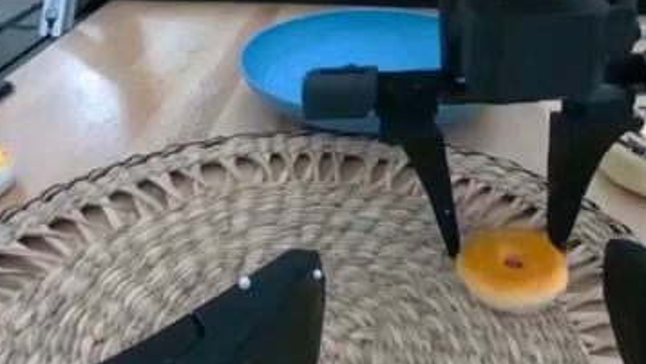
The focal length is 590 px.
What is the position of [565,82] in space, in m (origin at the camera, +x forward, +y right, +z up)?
(0.192, 0.083, 0.034)

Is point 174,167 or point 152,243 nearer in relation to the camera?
point 152,243

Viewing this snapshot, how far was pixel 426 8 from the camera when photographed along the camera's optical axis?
62.1 centimetres

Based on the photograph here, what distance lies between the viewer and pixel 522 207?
304mm

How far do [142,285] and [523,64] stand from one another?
191 mm

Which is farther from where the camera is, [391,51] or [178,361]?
[391,51]

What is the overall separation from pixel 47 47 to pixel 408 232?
400 millimetres

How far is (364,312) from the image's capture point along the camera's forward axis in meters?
0.25

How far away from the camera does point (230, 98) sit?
445 millimetres

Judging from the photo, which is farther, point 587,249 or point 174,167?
point 174,167

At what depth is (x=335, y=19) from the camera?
0.52 metres

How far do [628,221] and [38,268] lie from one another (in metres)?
0.30

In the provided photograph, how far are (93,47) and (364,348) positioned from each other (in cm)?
41.5

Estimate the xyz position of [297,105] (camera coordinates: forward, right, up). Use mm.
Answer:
(375, -14, 48)

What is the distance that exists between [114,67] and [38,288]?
266mm

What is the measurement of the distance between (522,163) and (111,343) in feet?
0.81

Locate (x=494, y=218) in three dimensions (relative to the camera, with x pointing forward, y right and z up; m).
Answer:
(0.301, 0.090, -0.019)

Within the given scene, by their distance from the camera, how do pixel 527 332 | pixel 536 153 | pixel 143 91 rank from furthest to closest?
pixel 143 91 > pixel 536 153 > pixel 527 332

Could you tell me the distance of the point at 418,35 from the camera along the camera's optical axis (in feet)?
1.65

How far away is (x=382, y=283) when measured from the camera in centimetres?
26.7

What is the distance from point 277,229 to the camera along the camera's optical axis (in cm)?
30.3

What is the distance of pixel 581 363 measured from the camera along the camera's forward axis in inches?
8.88

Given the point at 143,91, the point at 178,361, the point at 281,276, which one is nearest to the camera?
the point at 178,361
